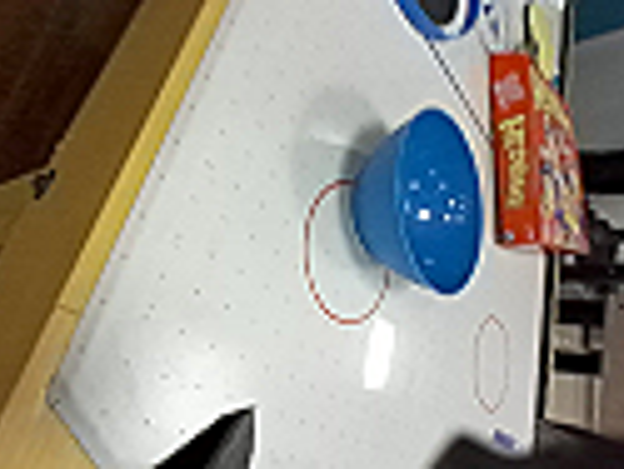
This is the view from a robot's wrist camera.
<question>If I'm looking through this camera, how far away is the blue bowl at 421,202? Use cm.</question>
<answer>The blue bowl at 421,202 sits about 45.6 centimeters away.</answer>
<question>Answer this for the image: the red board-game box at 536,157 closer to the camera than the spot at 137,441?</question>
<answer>no</answer>
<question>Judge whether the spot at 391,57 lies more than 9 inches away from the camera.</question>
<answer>yes</answer>
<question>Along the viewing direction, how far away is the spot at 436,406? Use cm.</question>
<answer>About 51.3 centimeters.</answer>
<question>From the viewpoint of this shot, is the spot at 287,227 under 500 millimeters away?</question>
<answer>yes</answer>
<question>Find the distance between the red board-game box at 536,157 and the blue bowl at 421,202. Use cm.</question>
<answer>26.9 centimeters</answer>
